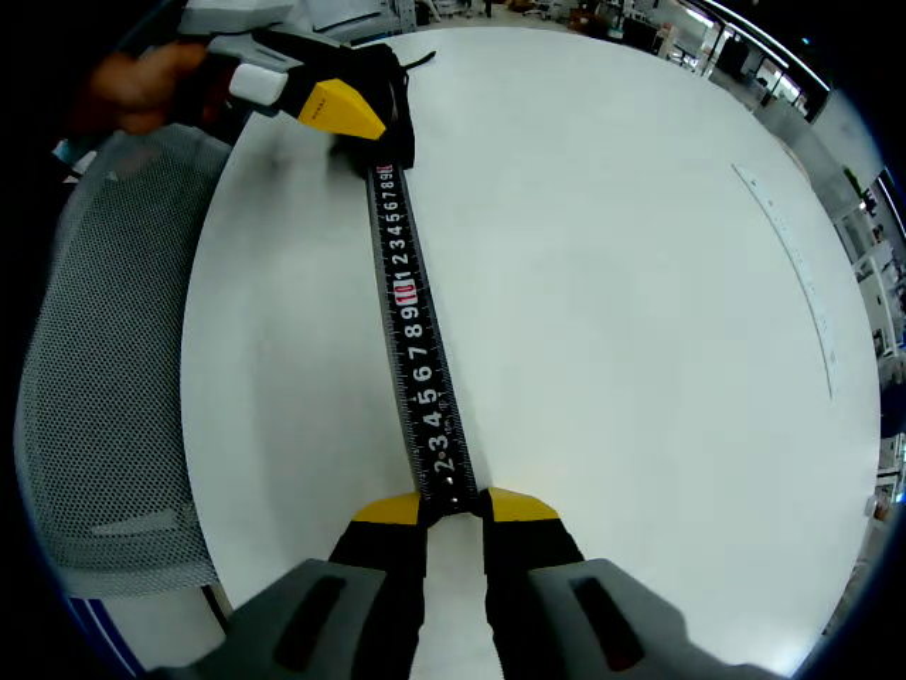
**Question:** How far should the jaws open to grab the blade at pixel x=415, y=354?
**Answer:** approximately 0.9 inches

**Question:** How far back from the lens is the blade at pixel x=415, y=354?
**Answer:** approximately 5.0 inches

